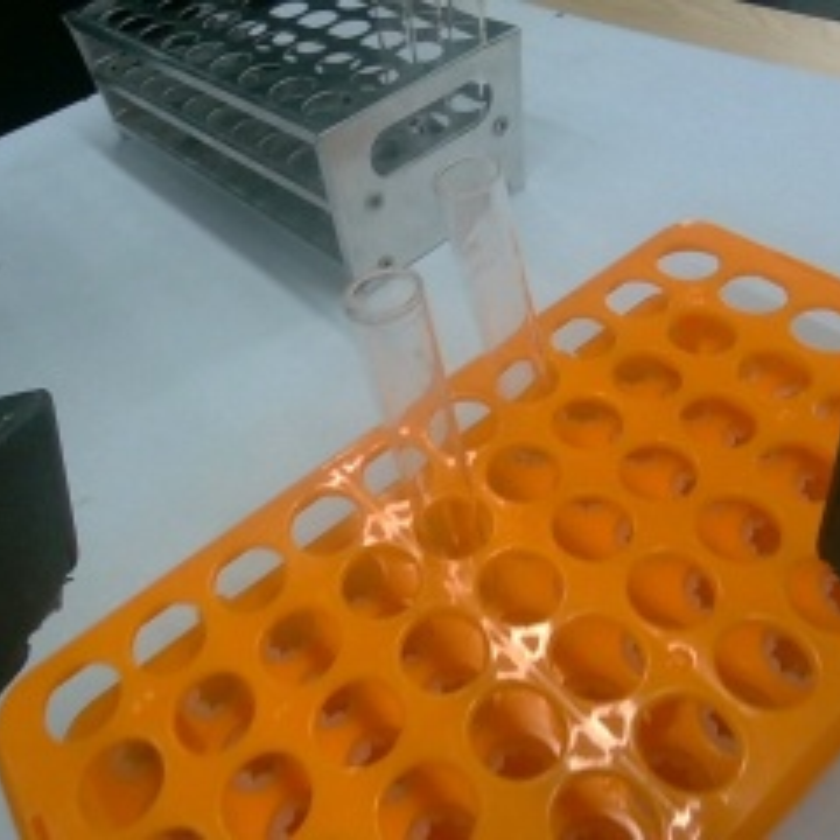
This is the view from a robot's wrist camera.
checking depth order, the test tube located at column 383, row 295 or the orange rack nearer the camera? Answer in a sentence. Of the orange rack and the test tube located at column 383, row 295, the one nearer the lens is the test tube.
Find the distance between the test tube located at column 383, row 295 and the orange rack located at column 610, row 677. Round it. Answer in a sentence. In the real scene, the test tube located at column 383, row 295 and the orange rack located at column 610, row 677 are separated by 4 inches, point to point.
